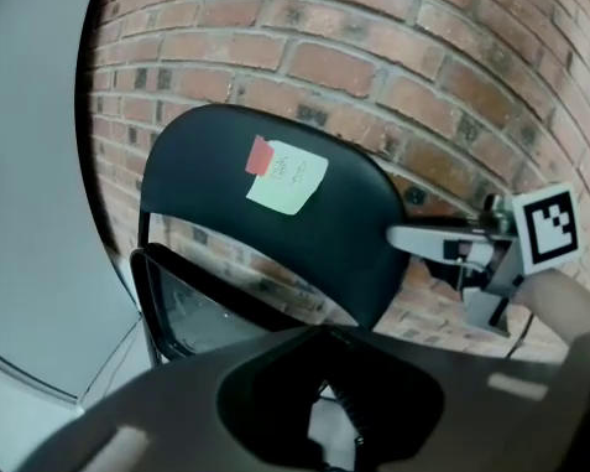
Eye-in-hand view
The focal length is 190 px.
**The spot at (320, 309) or the spot at (276, 67): which one is farther away from the camera?
A) the spot at (276, 67)
B) the spot at (320, 309)**
B) the spot at (320, 309)

**The spot at (181, 87) or the spot at (354, 172): which one is farther away from the camera?
A) the spot at (354, 172)
B) the spot at (181, 87)**
B) the spot at (181, 87)

**The spot at (475, 242) or the spot at (210, 139): which one is farther away from the camera?
A) the spot at (210, 139)
B) the spot at (475, 242)**
A) the spot at (210, 139)

**Distance of the spot at (255, 291) from the lens?
A) 0.118 metres
B) 0.228 metres
C) 0.440 metres
D) 0.849 metres**
C) 0.440 metres

**how far is the spot at (255, 291) from the spot at (354, 172) in real life
A) 0.359 metres
B) 0.535 metres**
A) 0.359 metres

